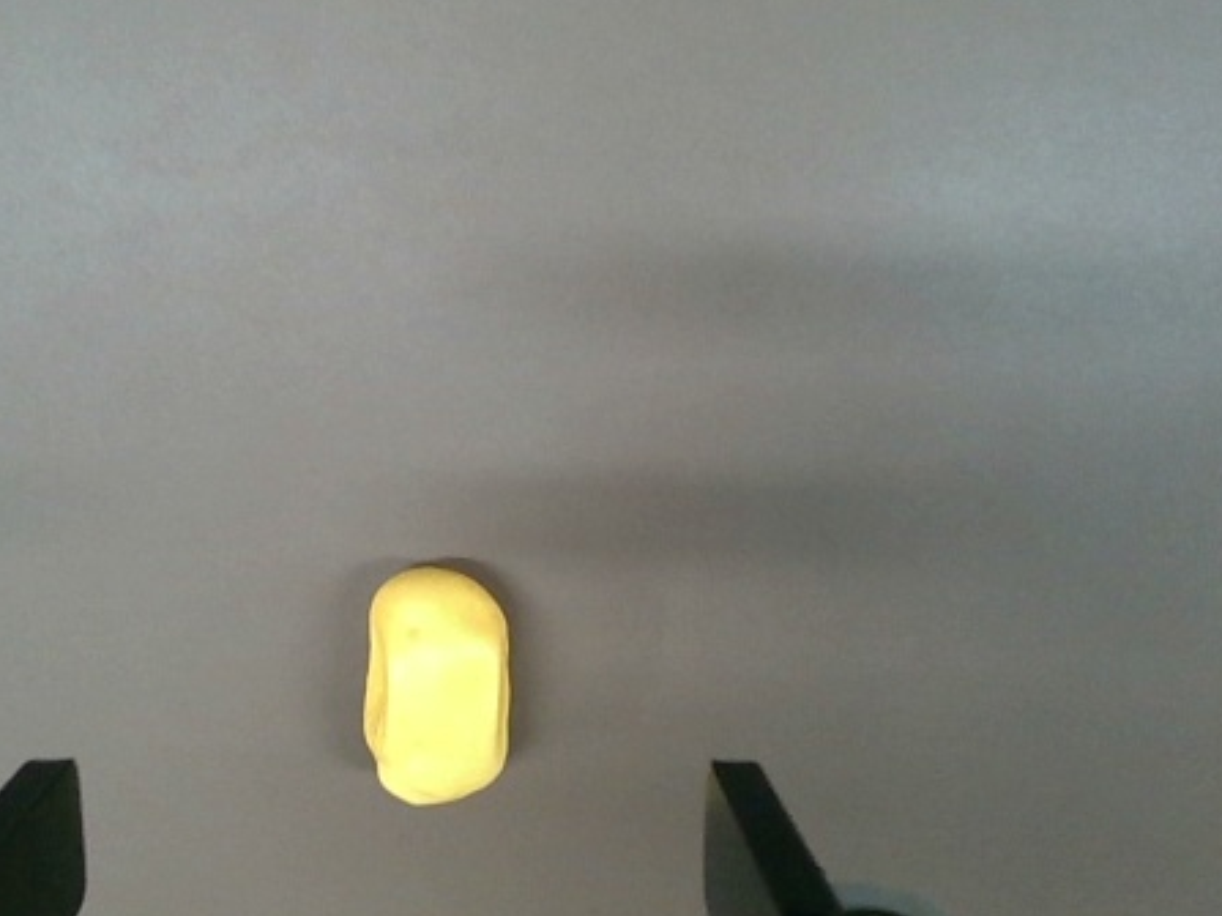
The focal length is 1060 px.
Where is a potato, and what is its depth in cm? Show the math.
Position in the image: (438, 684)
Edges: (438, 564), (438, 805)
Size in pixels = 805 - 564 = 241 px
Real size ~ 9.0 cm
Depth = focal length * real size / size in pixels = 1060 * 9.0 / 241 = 39.6 cm
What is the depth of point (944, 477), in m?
0.406
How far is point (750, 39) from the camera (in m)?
0.378
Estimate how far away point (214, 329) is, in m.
0.405
